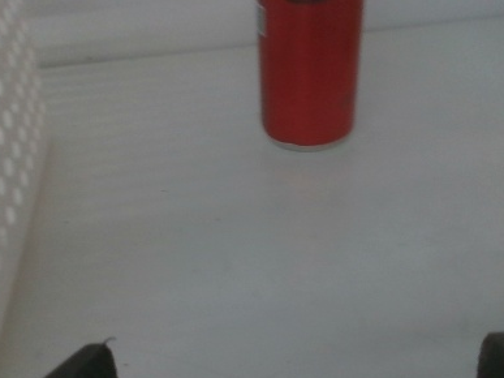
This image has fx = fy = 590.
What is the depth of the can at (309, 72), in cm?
32.6
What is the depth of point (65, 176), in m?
0.347
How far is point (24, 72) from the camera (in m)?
0.298
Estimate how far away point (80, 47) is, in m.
0.466
